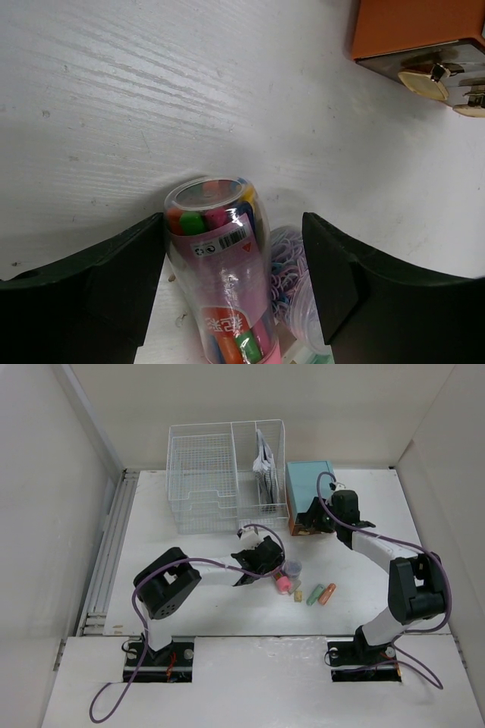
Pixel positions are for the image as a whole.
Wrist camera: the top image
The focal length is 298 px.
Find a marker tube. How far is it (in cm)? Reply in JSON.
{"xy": [220, 258], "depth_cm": 12.8}
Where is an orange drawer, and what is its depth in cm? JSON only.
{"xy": [413, 26], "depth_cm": 16.1}
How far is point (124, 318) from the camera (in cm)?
9.8
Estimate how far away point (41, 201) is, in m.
0.123
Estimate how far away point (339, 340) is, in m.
0.095
